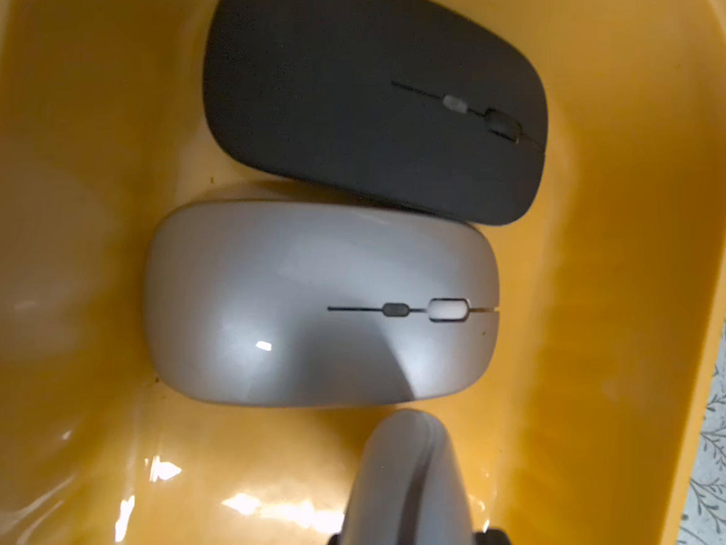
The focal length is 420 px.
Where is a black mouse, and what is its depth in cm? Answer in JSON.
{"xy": [364, 94], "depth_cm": 11.9}
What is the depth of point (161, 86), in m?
0.114
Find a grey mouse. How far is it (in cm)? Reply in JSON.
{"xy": [306, 304], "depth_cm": 11.6}
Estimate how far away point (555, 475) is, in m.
0.147
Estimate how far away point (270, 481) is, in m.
0.142
